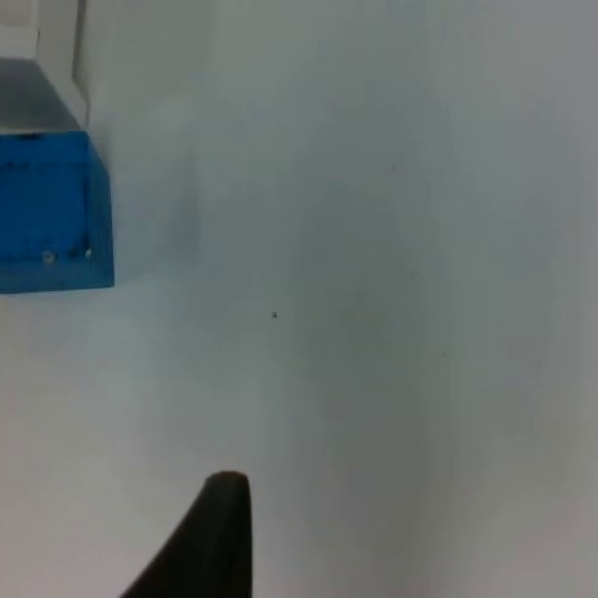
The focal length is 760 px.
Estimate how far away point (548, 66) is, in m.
0.355
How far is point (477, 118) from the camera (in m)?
0.348
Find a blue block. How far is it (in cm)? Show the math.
Location: (30, 206)
Endpoints: (26, 135), (33, 291)
Apparent size = √((33 − 26)² + (291 − 135)²) = 156 px
True size ≈ 6.3 cm
Depth = focal length × true size ÷ apparent size = 760 × 6.3 ÷ 156 = 30.7 cm
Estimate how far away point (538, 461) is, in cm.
32.2
